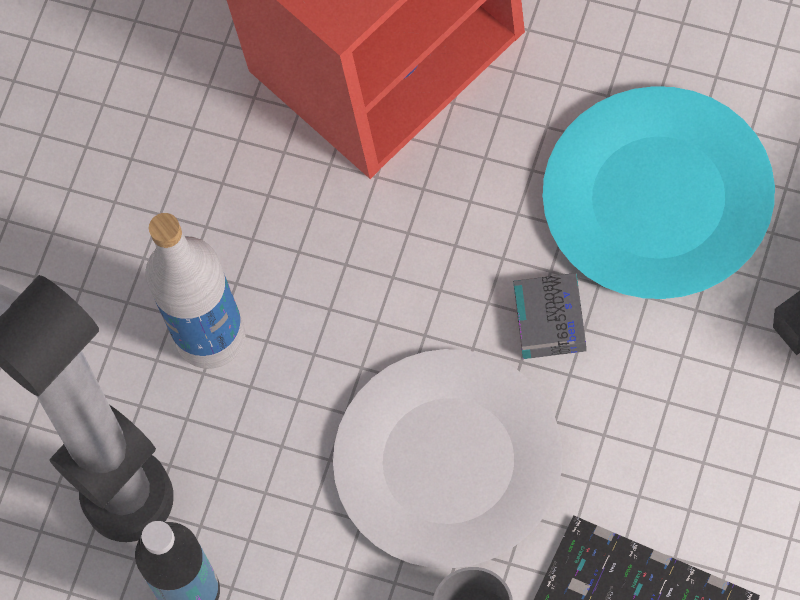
camera range to the spot at pixel (675, 211) ... 3.1 meters
camera-to-plate at (447, 458) distance ... 3.0 meters
the bottle at (193, 296) camera depth ... 2.9 meters
distance camera to the box at (549, 316) ... 3.0 meters
distance camera to the spot at pixel (160, 518) ... 3.0 meters
camera-to-spot at pixel (495, 539) distance ... 2.9 meters
